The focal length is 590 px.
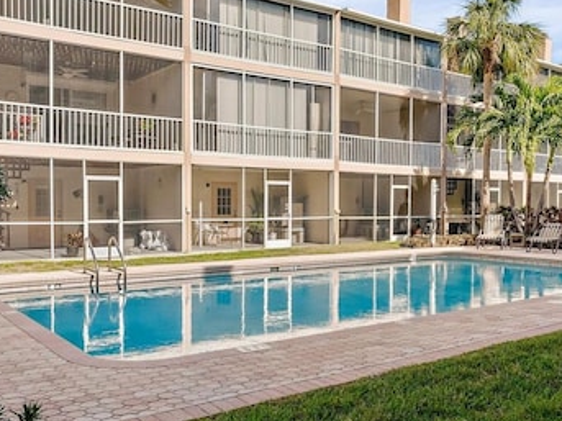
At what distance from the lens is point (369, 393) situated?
15.3 feet

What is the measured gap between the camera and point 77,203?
63.8 ft

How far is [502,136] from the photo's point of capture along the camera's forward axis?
2131 cm

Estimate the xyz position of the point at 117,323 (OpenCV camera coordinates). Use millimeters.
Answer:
(-2617, 1806, 9395)

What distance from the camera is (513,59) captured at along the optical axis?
21.4 meters

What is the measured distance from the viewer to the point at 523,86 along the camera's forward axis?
2114cm

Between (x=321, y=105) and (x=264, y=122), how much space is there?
2768 mm

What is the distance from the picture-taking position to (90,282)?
1199cm

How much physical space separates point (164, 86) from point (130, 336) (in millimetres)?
12069

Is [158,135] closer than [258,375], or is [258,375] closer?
[258,375]

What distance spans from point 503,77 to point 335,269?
1204 cm

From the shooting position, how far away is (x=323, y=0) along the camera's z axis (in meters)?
20.7

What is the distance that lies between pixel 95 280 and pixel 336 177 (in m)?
11.3

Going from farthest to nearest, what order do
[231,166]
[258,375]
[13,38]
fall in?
1. [231,166]
2. [13,38]
3. [258,375]

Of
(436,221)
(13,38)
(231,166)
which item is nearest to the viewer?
(13,38)

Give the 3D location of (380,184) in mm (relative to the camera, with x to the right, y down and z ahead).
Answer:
(4361, -1141, 25846)

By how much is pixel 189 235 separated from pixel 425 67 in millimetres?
12260

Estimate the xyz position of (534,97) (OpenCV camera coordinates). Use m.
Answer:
(8.98, -3.99, 21.01)

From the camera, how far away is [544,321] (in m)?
7.80

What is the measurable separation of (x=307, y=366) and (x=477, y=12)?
1941 cm

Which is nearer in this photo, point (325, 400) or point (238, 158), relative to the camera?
point (325, 400)

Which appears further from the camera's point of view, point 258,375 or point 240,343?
point 240,343

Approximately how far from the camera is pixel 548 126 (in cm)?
2040
